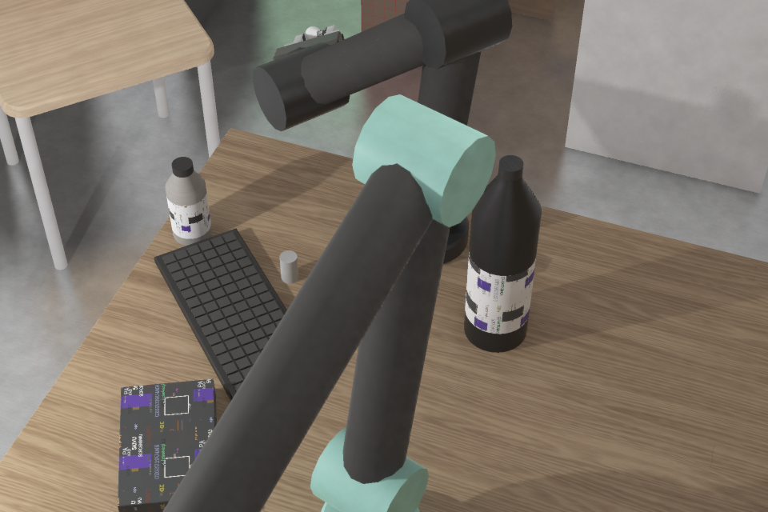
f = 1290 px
> How far back from the lens is the cylinder seen at 289,266? I need it in feet. Round it. Answer in a sentence.
Relative to the camera, the cylinder seen at 289,266 sits at a depth of 6 feet.
> How far does the camera sit from the bottle seen at 188,203? I need it in feet. Round it. Answer in a sentence.
Relative to the camera, the bottle seen at 188,203 sits at a depth of 6 feet.
> Range to the surface at 262,314? I need it in feet. Round it. Answer in a sentence.
Along the camera's viewing axis, the surface at 262,314 is 6 feet out.
> The box seen at 161,439: more than 10 feet from the lens or not? Return a boolean.
false
> Which sits closer to the camera, the surface at 520,294 or the surface at 514,143, in this frame? Answer in a sentence.
Comparing the surface at 520,294 and the surface at 514,143, the smaller distance from the camera belongs to the surface at 520,294.
